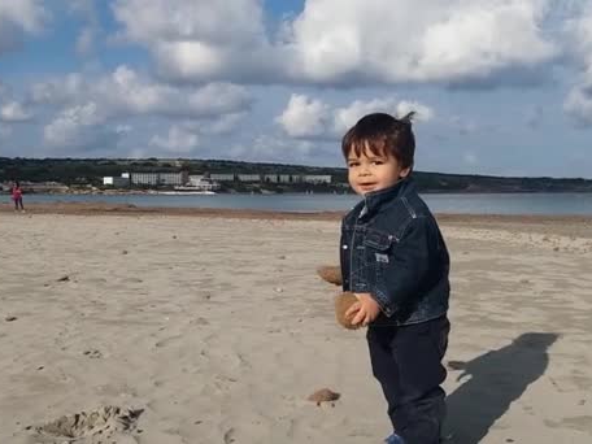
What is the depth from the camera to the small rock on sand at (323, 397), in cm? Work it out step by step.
Edges: (307, 399), (339, 393)
Actual size parallel to the image plane ≈ 18.4 cm
Size in pixels = √((339 − 307)² + (399 − 393)²) = 33 px
Focal length ≈ 670 px
Distance from the camera = focal length × actual size / size in pixels = 670 × 18.4 / 33 = 373.6 cm
